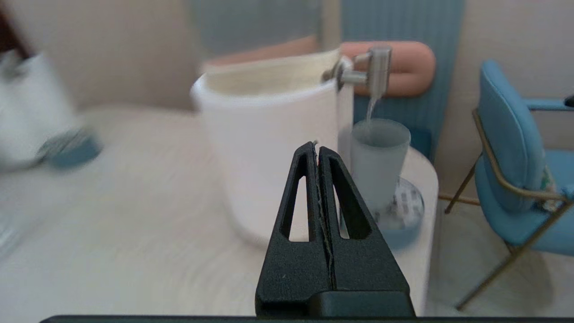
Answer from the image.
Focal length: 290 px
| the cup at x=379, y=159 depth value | 380mm |
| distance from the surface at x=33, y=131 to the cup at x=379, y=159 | 882mm |
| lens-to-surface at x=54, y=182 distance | 702mm |
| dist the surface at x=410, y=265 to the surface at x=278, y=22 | 351mm |
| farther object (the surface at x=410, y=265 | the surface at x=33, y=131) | the surface at x=33, y=131 |
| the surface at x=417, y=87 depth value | 1172mm |
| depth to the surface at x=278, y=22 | 311mm |
